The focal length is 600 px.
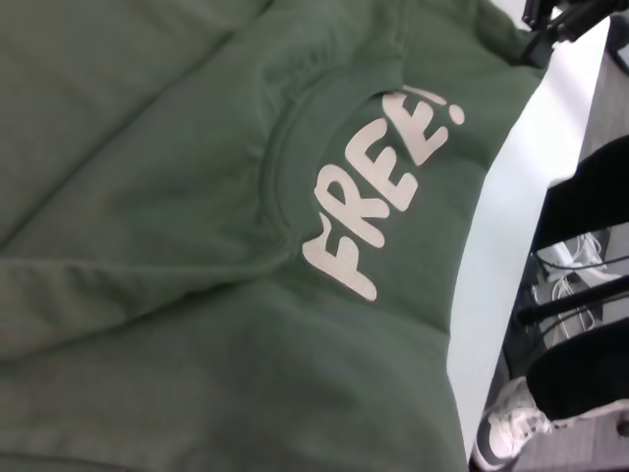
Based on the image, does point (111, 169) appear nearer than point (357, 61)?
Yes

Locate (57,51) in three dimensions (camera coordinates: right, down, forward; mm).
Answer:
(-102, -77, 247)

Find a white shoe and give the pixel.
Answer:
(511, 428)

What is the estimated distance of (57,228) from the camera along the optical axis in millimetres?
215

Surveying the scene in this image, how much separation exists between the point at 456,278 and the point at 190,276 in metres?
0.18

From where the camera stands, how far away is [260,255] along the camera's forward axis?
26.2 centimetres

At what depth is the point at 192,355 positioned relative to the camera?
229mm

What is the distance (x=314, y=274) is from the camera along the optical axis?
28.3 centimetres

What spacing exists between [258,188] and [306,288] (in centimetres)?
5.2

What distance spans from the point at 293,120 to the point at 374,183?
0.06 metres

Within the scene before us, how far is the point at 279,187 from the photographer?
0.928 feet

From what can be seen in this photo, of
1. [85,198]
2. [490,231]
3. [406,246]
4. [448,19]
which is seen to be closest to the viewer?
[85,198]

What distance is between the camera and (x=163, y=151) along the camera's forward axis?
24.9 centimetres

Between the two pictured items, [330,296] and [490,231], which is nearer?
[330,296]

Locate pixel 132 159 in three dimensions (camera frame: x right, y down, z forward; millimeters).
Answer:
(-70, -32, 241)

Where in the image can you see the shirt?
(147, 196)

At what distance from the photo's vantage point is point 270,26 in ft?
1.06

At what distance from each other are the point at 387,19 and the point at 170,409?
0.31 m

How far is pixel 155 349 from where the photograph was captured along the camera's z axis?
22.2cm
